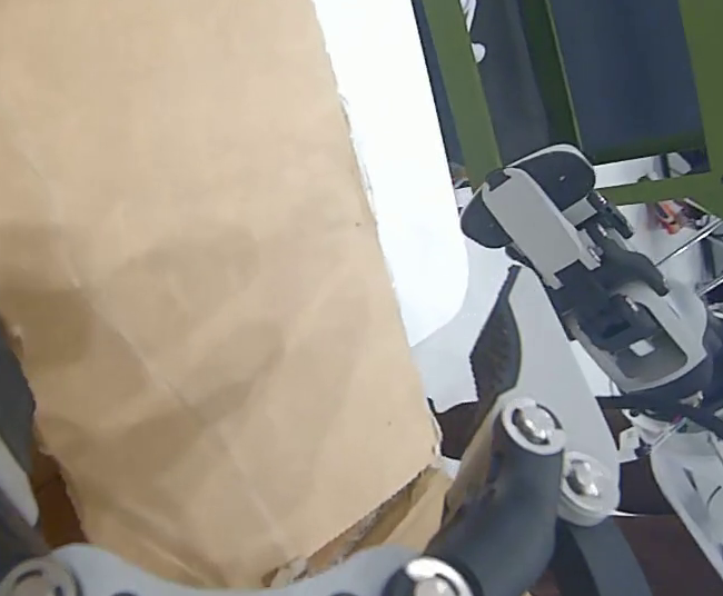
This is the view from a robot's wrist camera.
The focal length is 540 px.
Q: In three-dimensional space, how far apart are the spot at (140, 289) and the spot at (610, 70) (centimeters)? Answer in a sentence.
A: As the crow flies, the spot at (140, 289) to the spot at (610, 70) is 114.7 cm.
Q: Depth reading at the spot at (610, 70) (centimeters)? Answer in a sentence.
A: Looking through the camera, the spot at (610, 70) is about 106.2 cm away.
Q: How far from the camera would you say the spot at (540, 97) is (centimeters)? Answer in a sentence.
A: The photo places the spot at (540, 97) at a depth of 110.7 cm.
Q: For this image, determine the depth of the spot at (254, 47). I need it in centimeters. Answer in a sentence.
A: The camera is separated from the spot at (254, 47) by 14.3 cm.
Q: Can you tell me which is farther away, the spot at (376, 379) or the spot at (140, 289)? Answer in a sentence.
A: In this photo, of the spot at (376, 379) and the spot at (140, 289), the more distant one is the spot at (376, 379).
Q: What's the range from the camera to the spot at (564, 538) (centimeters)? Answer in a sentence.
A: The distance from the camera to the spot at (564, 538) comes out to 8.8 cm.
